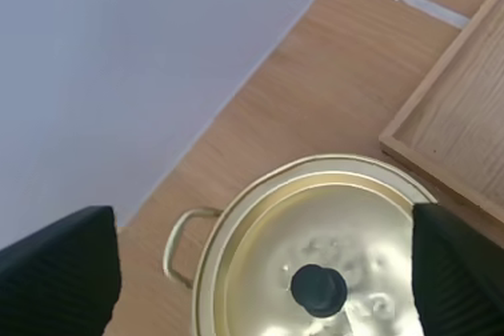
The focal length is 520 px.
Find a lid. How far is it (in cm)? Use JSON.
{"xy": [311, 331], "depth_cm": 29.4}
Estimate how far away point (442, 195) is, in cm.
37.9
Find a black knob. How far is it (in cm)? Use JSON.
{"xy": [319, 288], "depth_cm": 28.0}
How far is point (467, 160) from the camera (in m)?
0.378
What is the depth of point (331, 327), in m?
0.292
